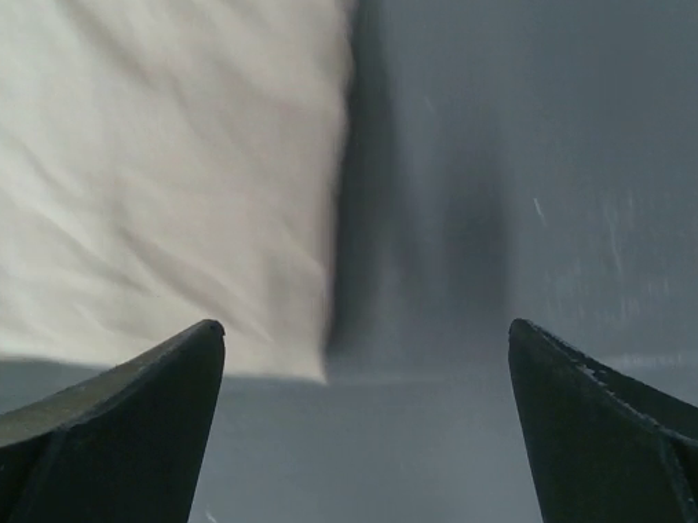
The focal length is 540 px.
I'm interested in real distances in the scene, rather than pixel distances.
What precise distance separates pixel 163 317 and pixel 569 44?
0.565ft

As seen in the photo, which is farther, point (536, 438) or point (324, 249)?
point (324, 249)

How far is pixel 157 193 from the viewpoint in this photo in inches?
7.60

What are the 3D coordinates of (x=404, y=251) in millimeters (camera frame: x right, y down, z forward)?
(21, -4, 204)

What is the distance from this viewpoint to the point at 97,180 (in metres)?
0.198

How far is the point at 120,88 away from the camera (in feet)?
0.605

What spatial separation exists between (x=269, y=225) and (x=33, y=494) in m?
0.134

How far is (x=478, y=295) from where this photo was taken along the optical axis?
0.659 feet

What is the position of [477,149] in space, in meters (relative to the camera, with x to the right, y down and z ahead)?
(0.047, -0.041, 0.193)

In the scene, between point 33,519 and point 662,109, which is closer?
point 33,519

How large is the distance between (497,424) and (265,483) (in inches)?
4.01

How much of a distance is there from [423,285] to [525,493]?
9.2 centimetres

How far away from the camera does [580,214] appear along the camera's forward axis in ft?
0.618

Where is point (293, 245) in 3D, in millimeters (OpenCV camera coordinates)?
(-20, -6, 198)

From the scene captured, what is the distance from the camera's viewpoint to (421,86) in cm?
19.4

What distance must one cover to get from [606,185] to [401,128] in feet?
0.249

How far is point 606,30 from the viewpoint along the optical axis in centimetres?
17.8

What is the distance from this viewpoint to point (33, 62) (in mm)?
187

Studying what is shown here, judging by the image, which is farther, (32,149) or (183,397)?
(32,149)

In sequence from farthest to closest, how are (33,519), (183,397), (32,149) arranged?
(32,149) → (183,397) → (33,519)

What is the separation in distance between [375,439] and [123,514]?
0.139 meters

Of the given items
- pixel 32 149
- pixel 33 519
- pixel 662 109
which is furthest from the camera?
pixel 32 149

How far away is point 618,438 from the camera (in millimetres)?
83
